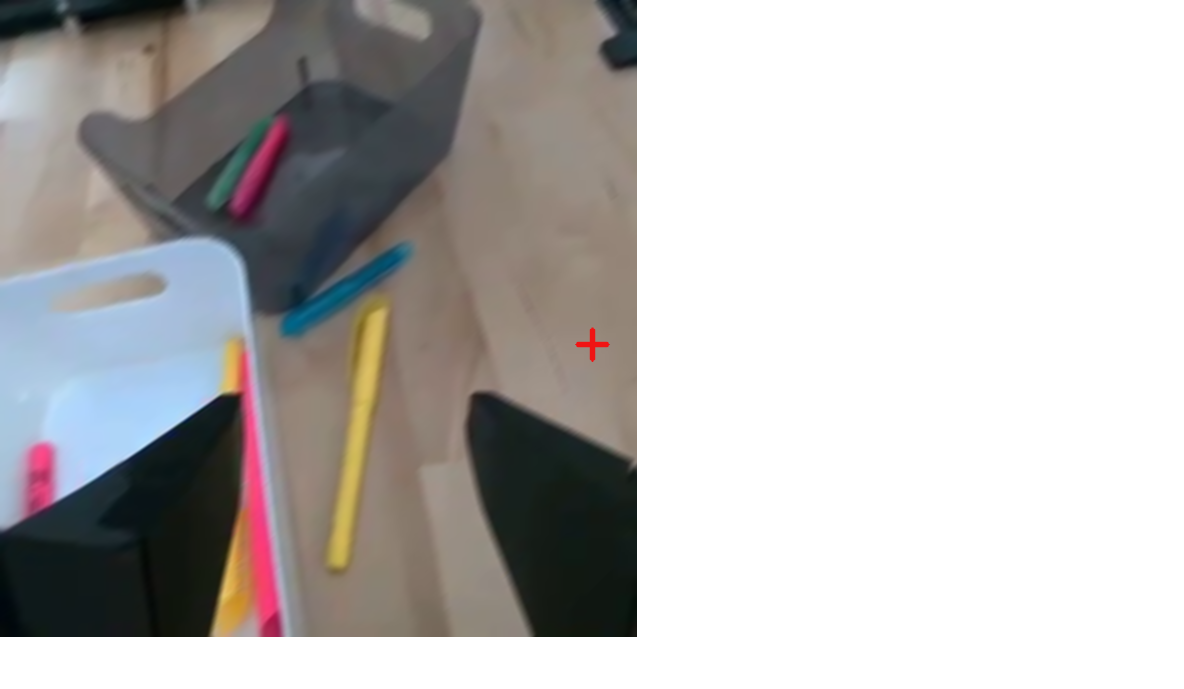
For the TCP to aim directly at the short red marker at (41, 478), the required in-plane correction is 0.15 m to the left and 0.12 m down.
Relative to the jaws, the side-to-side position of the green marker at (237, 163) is 0.06 m to the left.
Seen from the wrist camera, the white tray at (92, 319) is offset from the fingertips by 0.12 m to the left.
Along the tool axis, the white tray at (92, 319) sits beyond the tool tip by 0.17 m.
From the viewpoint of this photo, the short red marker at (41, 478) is 0.29 m away.
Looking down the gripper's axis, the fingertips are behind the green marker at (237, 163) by 0.29 m.
